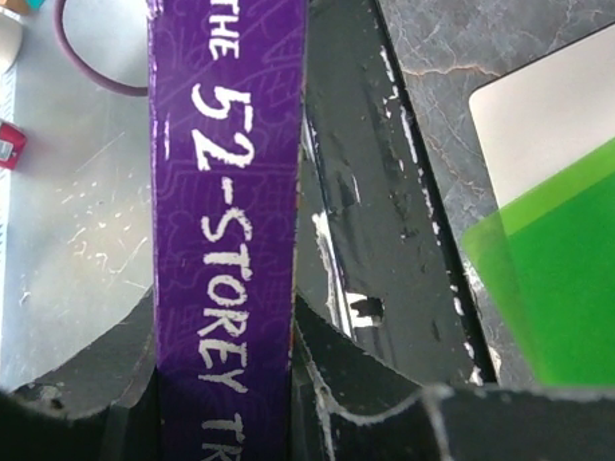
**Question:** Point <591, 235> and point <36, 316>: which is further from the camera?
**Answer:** point <36, 316>

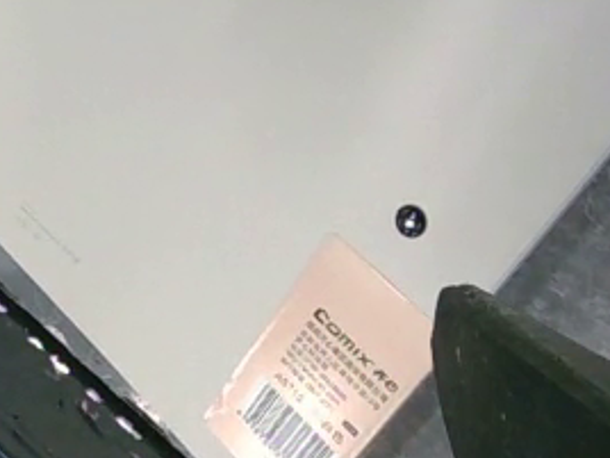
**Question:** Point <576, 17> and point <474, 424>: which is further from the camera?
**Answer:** point <576, 17>

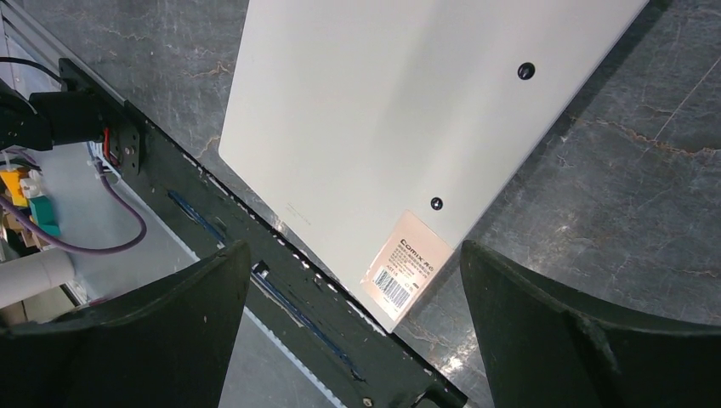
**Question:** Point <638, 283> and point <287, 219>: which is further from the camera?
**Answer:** point <287, 219>

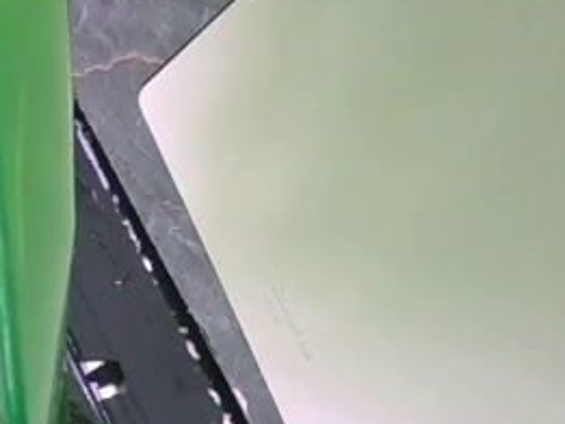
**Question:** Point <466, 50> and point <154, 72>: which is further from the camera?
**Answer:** point <154, 72>

